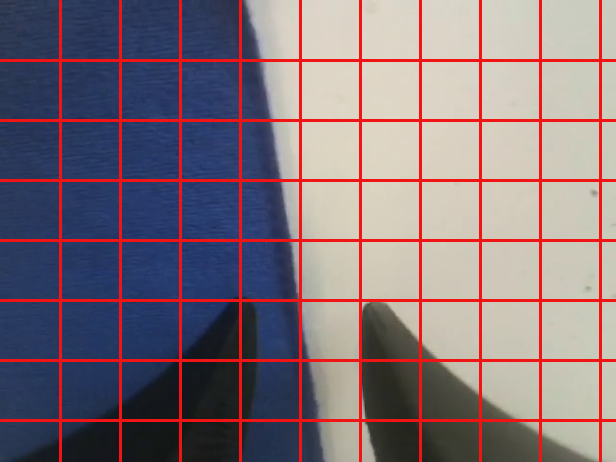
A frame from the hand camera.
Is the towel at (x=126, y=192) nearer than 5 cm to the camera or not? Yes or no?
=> No.
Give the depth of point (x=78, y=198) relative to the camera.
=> 12.9 cm.
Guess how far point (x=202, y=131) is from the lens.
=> 12.4 cm.
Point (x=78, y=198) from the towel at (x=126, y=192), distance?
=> 1.3 cm.
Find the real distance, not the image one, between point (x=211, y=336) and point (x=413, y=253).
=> 6.3 cm.
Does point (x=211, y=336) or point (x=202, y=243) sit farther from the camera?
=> Point (x=202, y=243).
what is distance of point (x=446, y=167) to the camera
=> 12.7 cm.
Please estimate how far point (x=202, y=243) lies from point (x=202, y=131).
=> 3.0 cm.
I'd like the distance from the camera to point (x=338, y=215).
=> 13.1 cm.
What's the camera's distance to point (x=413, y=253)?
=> 13.2 cm.
